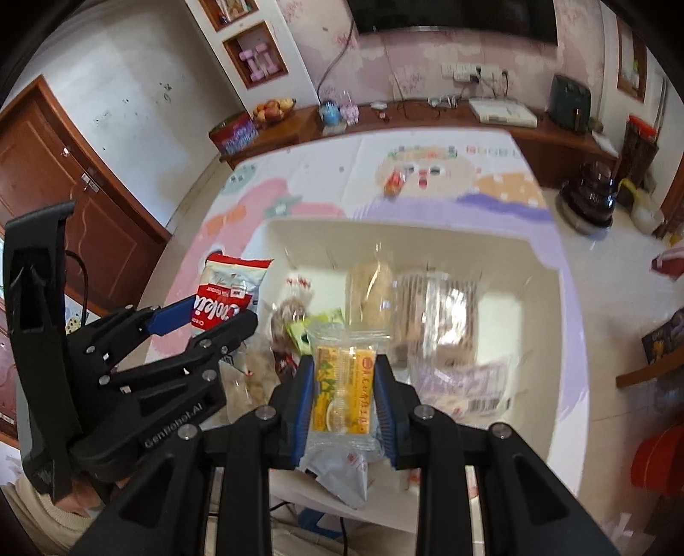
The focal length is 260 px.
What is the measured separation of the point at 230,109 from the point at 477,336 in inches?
131.27

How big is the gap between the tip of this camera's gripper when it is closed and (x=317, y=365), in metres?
0.017

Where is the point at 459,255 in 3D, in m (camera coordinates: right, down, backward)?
(0.114, -0.038, -0.238)

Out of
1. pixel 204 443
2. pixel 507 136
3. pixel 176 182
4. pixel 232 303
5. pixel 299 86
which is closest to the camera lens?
pixel 204 443

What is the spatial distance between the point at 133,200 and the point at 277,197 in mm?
1906

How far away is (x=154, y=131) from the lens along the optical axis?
1.496m

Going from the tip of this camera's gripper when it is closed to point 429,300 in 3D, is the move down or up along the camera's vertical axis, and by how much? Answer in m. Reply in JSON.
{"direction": "up", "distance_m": 0.031}

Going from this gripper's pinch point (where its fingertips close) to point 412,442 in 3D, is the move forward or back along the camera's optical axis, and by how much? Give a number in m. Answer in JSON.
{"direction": "back", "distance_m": 0.061}

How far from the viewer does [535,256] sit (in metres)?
0.194

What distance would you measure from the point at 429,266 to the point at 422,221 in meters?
0.101

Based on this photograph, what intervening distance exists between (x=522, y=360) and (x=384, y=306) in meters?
0.154

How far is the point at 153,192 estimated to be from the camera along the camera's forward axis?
1.682 metres

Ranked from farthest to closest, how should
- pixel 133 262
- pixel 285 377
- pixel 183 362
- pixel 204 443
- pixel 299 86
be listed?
pixel 133 262
pixel 299 86
pixel 285 377
pixel 183 362
pixel 204 443

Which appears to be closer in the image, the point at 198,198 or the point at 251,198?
the point at 251,198

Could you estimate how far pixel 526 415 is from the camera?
0.539 feet

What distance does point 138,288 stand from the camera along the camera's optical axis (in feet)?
5.668

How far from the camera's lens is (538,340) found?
184mm

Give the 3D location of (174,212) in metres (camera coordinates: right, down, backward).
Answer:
(-1.539, -0.750, -1.937)

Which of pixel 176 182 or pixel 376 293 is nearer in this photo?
pixel 376 293

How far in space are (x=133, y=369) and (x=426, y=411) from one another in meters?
0.131

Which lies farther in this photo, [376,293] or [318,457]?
[376,293]

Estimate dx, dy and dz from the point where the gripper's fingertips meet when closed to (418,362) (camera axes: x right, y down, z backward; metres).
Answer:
(0.062, 0.020, -0.079)

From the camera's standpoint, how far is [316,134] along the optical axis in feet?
3.888

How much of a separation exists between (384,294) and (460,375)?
4.16 inches

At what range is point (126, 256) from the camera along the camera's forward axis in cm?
160.3

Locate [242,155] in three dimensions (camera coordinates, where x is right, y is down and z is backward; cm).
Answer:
(-51.9, -72.1, -114.1)

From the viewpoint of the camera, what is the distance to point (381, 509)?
146 millimetres
